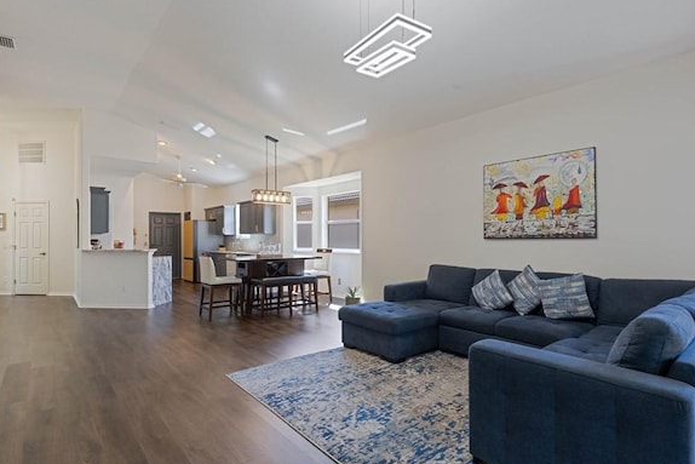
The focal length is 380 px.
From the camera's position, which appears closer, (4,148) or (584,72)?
(584,72)

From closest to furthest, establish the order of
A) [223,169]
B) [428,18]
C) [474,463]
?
[474,463] → [428,18] → [223,169]

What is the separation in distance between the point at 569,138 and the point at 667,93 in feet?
2.82

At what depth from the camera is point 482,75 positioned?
4.02m

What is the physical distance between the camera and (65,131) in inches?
349

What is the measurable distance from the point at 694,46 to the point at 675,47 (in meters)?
0.13

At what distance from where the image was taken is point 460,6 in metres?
3.16

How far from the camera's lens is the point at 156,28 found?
14.4 ft

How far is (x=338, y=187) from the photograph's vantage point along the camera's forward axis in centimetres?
826

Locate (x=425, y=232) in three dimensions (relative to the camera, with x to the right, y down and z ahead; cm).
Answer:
(115, 0, 559)

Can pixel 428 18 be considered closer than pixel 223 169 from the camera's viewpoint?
Yes

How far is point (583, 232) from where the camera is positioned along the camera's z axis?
3898 millimetres

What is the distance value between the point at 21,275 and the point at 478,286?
9759 mm

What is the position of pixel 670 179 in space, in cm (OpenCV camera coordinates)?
(288, -46, 334)

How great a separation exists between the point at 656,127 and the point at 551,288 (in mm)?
1731

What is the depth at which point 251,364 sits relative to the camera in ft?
12.6

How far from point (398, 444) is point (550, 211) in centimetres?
306

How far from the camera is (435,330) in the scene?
4079 millimetres

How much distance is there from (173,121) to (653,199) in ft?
24.1

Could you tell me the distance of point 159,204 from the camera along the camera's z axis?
12.1 m

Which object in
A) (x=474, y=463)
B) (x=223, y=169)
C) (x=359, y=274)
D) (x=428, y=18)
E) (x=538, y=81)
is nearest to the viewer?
(x=474, y=463)

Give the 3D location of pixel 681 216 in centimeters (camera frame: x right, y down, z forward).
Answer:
(293, -14, 328)
